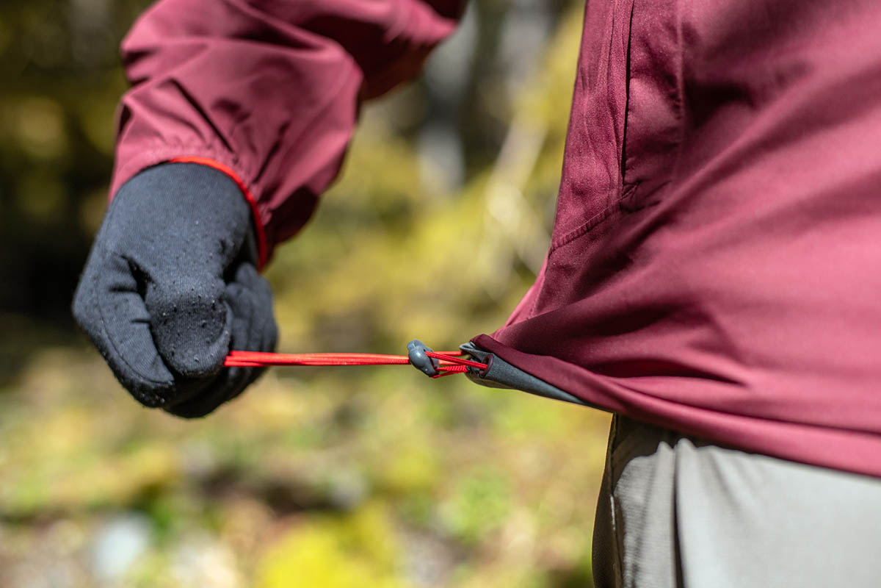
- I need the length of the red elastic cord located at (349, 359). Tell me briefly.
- Approximately 11.9 centimeters.
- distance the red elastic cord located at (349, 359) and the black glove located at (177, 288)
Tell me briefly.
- That's roughly 8.3 centimeters.
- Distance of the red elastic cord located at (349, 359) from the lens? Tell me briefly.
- I'd say 43.0 centimeters.
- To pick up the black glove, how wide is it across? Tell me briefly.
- 8.9 centimeters
